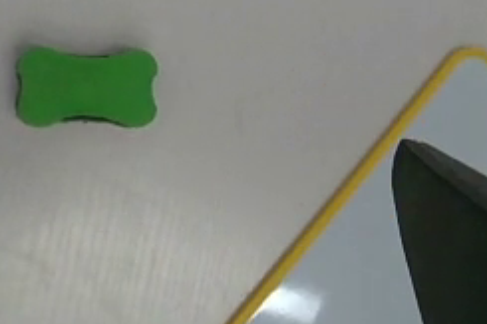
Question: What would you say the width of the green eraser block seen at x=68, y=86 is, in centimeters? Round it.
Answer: That'd be about 3cm.

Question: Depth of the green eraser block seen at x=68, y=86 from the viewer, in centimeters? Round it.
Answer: Close to 40cm.

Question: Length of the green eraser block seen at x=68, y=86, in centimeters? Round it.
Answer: I'd say 7cm.

